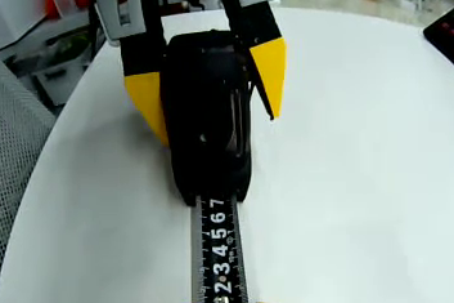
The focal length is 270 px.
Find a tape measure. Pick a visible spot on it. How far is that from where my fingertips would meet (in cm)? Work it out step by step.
Where the fingertips would meet: at (233, 295), depth ≈ 12.5 cm
Tape measure: at (220, 273), depth ≈ 12.5 cm
Ahead = object depth − fingertip depth = 12.5 − 12.5 = 0.0 cm
Right of the fingertips ≈ -0.6 cm
Down from the fingertips ≈ -1.2 cm
Distance = √(ahead² + right² + down²) = √(0.0² + (-0.6)² + (-1.2)²) = 1.3 cm
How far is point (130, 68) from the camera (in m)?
0.146
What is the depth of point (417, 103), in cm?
23.6
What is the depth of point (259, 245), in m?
0.150
